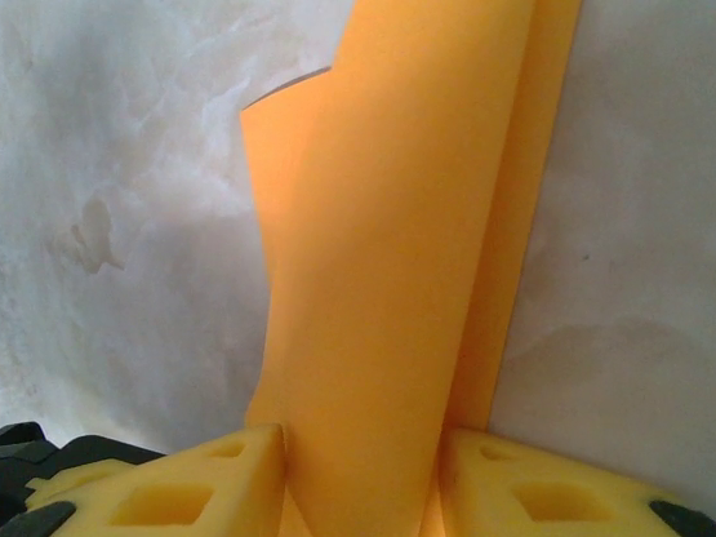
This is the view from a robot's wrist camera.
From the camera's point of view, which is nearer: point (x=532, y=427) or point (x=103, y=248)?
point (x=532, y=427)
Estimate how far from the lens point (x=111, y=362) is. Answer in millimetres.
201 millimetres
Do you think point (x=447, y=44) or point (x=53, y=155) is closer to the camera?
point (x=447, y=44)
distance from camera to point (x=623, y=118)? Answer in millimetres.
63 millimetres
Q: distance between point (x=623, y=118) and point (x=103, y=248)? Answer in millimetres.
175 millimetres
What's the range from the camera to point (x=472, y=156)? Answer in millimetres.
70 millimetres
Measure point (x=447, y=44) to point (x=53, y=155), straight line. Answer in millimetres.
187 millimetres
